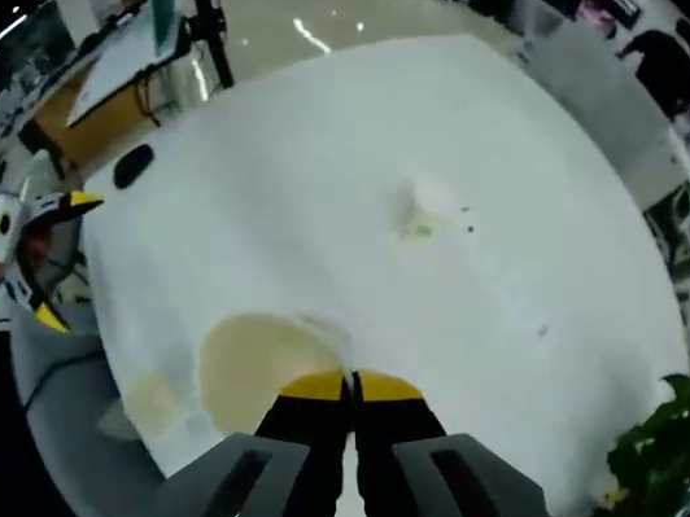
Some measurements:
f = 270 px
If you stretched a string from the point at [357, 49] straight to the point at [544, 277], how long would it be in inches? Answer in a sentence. My estimate is 24.9 inches.
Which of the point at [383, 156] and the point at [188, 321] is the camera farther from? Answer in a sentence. I think the point at [383, 156].
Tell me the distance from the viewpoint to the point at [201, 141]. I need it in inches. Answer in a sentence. It's about 16.3 inches away.
